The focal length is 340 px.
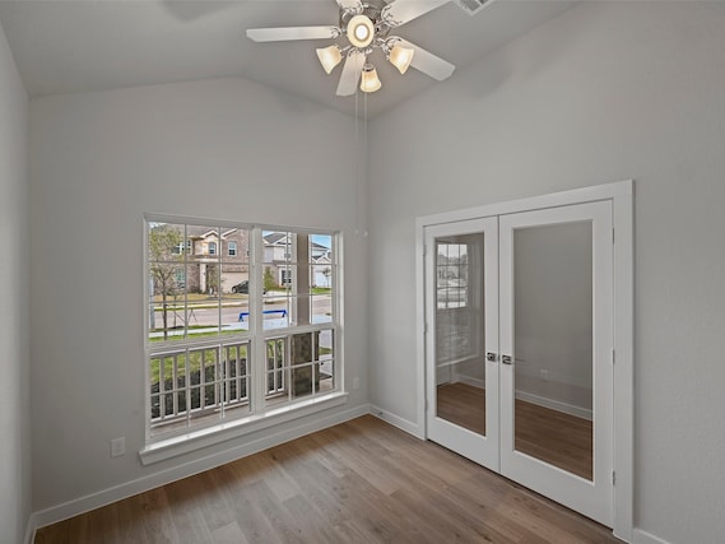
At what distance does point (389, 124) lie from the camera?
3.66 m

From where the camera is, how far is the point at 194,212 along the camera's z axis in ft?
9.34

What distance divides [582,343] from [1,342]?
10.4 ft

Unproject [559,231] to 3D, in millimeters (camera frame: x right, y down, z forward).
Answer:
(1378, -285, 2325)

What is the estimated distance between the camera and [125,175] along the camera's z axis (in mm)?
2564

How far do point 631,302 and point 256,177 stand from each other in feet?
9.85

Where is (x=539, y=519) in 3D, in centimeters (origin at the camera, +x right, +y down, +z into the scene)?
(115, 159, 217)

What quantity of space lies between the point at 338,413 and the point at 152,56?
3370mm

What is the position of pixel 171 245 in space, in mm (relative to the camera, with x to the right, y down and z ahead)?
(-1529, -217, 2860)

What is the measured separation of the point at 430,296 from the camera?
3.21 m

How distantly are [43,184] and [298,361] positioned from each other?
7.78 ft

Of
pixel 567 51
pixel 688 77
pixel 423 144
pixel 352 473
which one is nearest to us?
pixel 688 77

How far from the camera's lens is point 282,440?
329 centimetres

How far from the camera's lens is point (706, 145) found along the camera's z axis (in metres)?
1.71

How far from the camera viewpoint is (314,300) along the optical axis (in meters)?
3.65

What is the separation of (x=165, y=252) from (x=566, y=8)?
341 cm

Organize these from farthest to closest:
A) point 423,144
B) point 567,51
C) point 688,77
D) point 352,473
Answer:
1. point 423,144
2. point 352,473
3. point 567,51
4. point 688,77

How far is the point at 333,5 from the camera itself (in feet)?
7.31

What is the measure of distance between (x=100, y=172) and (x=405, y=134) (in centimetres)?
255

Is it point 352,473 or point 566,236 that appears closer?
point 566,236

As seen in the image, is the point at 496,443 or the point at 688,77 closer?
the point at 688,77

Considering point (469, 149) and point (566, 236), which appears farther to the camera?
point (469, 149)

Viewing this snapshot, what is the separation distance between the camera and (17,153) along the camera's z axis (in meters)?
1.96
